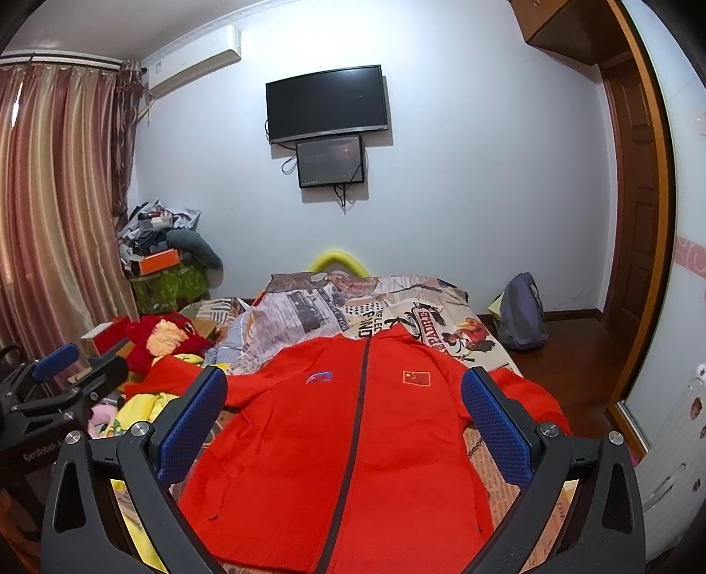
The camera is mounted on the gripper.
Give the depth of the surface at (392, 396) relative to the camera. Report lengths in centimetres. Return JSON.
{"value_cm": 48.5}
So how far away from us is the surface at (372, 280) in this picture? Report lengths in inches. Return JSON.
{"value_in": 39.9}
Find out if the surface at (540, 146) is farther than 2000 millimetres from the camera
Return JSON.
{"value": false}
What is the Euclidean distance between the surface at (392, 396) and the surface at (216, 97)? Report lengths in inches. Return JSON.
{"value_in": 79.8}
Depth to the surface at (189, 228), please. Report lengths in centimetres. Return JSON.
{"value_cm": 164.7}
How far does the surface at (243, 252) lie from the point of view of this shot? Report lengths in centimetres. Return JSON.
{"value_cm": 176.9}
